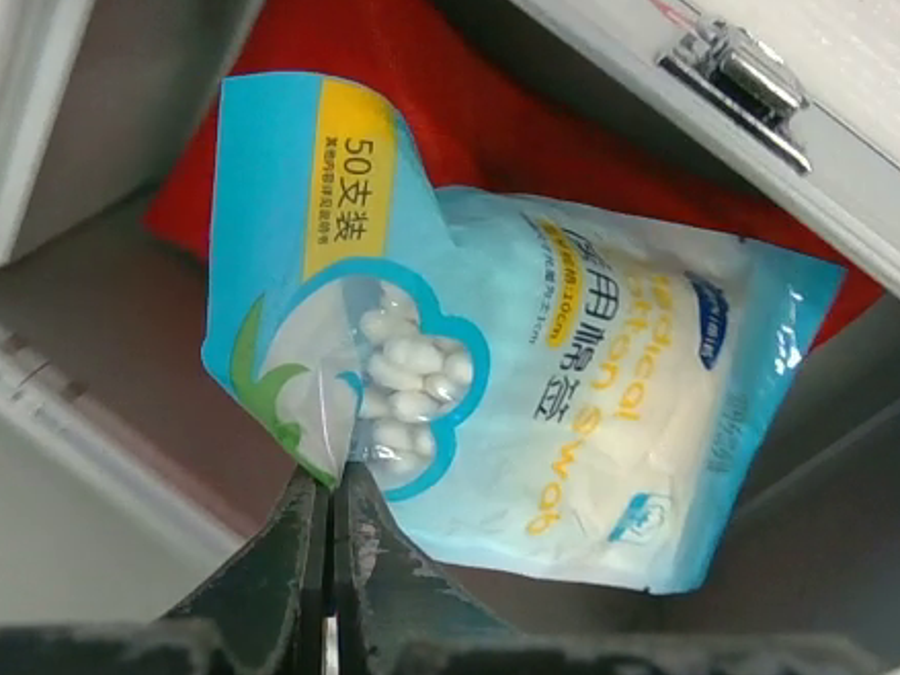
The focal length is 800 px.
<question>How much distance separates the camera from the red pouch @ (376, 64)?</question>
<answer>18.7 centimetres</answer>
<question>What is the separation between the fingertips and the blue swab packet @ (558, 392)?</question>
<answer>4.6 centimetres</answer>
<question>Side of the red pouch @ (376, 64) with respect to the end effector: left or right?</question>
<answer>right</answer>
